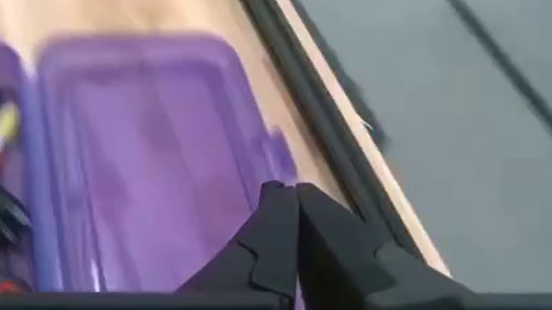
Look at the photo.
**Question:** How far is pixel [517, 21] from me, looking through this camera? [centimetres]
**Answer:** 191.1cm

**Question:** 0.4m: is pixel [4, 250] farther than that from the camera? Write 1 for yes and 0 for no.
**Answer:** 0

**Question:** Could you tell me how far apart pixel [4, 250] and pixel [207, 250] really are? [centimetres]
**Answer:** 11.1cm

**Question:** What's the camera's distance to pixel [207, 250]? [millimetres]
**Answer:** 279mm

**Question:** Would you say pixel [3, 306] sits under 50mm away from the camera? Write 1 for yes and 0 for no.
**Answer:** 1

